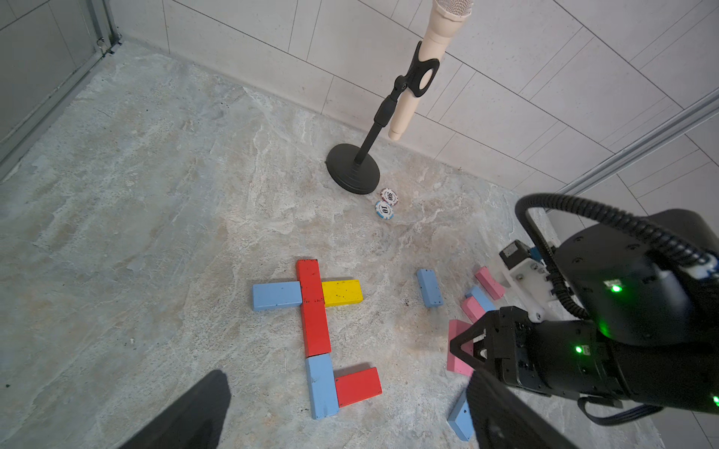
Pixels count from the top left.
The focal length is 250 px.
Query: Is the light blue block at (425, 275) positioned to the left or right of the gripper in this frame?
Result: right
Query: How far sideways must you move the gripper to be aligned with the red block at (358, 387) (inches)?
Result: 0.4 in right to line up with the red block at (358, 387).
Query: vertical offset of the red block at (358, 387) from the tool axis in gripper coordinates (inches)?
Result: The gripper's vertical error to the red block at (358, 387), expressed in its own frame, is 8.0 in down.
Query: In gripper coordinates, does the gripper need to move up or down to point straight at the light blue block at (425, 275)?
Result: In the tool frame, the vertical direction toward the light blue block at (425, 275) is down.
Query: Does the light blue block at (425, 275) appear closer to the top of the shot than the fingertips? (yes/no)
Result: Yes.
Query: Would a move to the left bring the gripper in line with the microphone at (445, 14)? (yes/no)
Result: no
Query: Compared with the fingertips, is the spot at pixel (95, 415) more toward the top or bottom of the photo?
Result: The spot at pixel (95, 415) is nearer the bottom of the photo than the fingertips.
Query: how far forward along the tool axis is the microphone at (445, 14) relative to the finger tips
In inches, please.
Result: That'd be 12.5 in.
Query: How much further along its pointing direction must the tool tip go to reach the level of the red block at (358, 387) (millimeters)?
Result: Still 131 mm.
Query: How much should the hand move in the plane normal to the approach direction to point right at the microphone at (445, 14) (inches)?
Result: The alignment correction needed for the microphone at (445, 14) in the gripper frame is 4.6 in right and 6.8 in up.
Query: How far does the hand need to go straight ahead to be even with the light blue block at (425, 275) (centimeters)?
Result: Around 29.3 cm forward.
